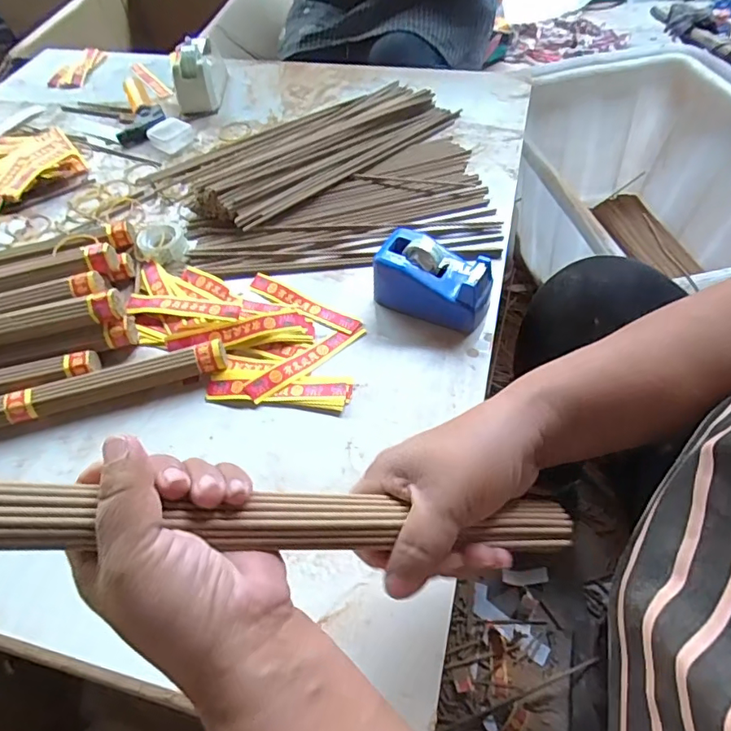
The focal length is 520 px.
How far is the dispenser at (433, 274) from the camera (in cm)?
46.1
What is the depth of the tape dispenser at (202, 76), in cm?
72.5
